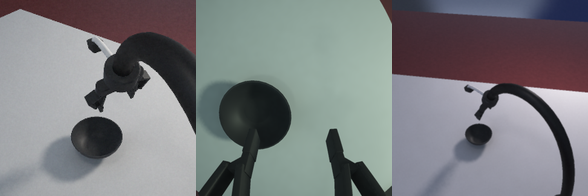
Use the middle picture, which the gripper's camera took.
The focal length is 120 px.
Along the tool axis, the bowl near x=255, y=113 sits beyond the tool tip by 10.7 centimetres.
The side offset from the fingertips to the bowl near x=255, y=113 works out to 8.0 centimetres to the left.
